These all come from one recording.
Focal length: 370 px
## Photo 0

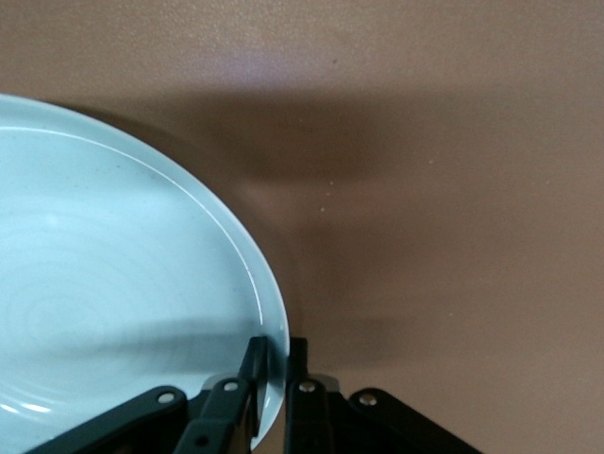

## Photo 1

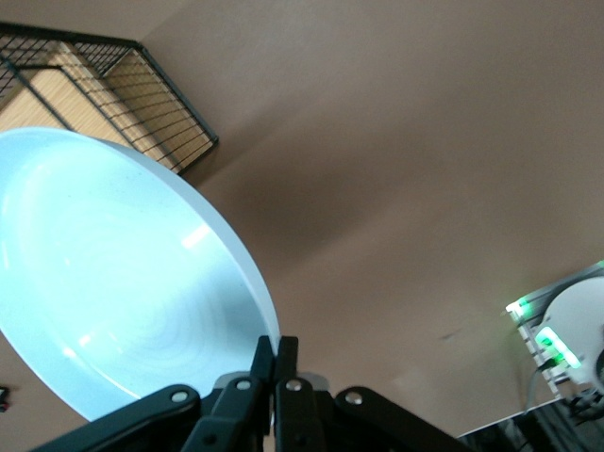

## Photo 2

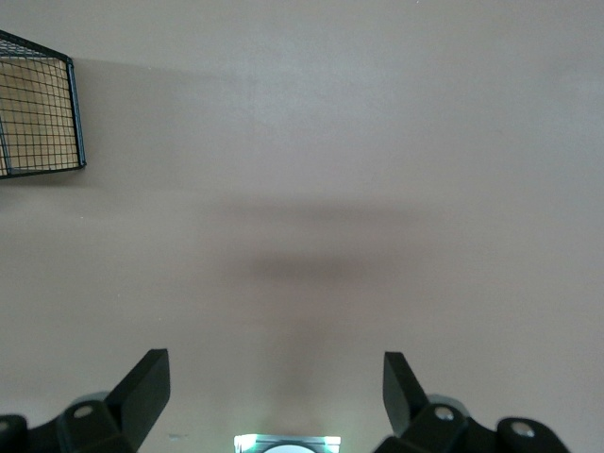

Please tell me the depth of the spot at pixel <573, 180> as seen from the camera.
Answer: roughly 56 cm
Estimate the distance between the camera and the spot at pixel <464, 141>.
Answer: roughly 55 cm
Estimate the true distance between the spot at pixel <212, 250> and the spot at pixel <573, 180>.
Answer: roughly 58 cm
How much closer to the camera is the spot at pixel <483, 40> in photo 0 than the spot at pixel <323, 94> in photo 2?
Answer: 41 cm
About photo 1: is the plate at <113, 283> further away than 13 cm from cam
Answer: yes
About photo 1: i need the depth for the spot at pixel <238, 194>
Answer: roughly 54 cm
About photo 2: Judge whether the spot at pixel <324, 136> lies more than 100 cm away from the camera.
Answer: no
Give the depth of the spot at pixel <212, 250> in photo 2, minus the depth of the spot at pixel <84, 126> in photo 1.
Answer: 24 cm
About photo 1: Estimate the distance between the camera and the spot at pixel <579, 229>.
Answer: roughly 55 cm
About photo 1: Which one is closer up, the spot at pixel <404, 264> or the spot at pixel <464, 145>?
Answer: the spot at pixel <464, 145>
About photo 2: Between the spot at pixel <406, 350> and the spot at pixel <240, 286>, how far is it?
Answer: roughly 31 cm
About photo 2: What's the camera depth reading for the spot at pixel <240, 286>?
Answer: roughly 60 cm
